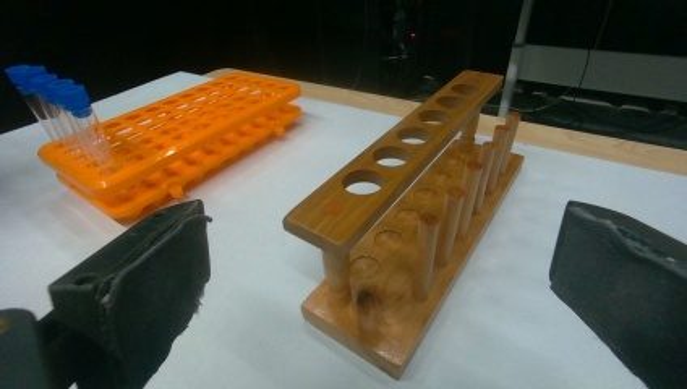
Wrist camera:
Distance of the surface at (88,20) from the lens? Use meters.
0.998

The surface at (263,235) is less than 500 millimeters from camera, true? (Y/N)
Y.

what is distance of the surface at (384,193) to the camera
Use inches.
7.0

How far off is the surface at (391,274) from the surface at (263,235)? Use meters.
0.113

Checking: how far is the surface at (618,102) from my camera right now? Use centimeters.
175.9

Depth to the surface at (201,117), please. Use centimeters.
35.9

